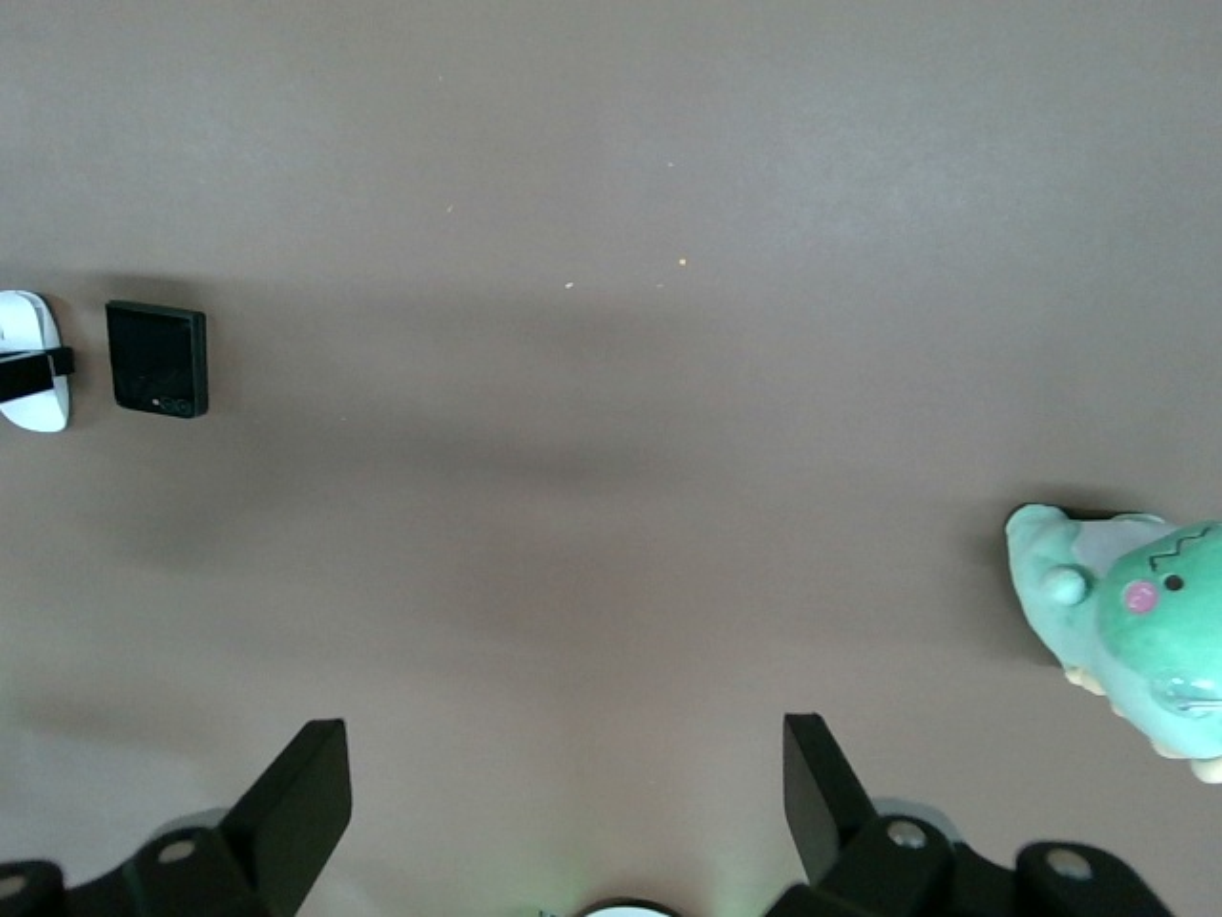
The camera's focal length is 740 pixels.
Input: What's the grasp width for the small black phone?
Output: approximately 74 millimeters
